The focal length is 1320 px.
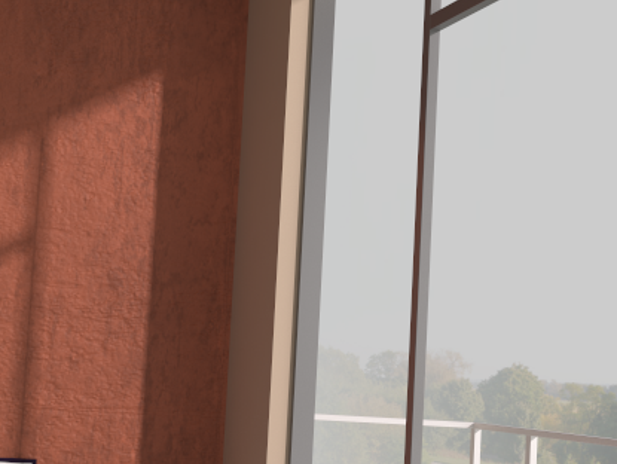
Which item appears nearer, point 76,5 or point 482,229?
point 76,5

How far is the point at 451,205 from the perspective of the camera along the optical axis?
22.4m

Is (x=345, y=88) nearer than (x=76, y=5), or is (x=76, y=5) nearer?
(x=76, y=5)

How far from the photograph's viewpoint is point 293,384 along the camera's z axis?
5.13m

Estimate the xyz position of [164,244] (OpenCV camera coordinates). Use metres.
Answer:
(-0.62, 0.05, 5.61)

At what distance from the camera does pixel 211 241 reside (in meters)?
5.68

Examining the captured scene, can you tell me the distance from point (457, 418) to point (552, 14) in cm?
683

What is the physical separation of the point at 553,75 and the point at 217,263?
17.2 metres

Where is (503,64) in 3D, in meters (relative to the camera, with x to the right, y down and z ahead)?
(3.21, -2.78, 22.43)

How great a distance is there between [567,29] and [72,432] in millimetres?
18022

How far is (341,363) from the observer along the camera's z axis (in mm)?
22726

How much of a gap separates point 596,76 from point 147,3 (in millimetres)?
17154

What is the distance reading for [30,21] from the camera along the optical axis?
549 centimetres

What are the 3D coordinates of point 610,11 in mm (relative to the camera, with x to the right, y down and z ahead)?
(4836, -3562, 21959)

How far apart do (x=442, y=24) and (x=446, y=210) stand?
18253 millimetres

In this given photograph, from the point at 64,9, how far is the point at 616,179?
56.2 ft

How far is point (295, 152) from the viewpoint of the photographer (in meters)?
5.23

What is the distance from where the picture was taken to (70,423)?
540 centimetres

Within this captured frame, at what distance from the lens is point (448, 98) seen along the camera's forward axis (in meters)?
22.7

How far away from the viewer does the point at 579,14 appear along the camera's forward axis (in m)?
22.1

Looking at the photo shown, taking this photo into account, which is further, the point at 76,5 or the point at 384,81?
the point at 384,81
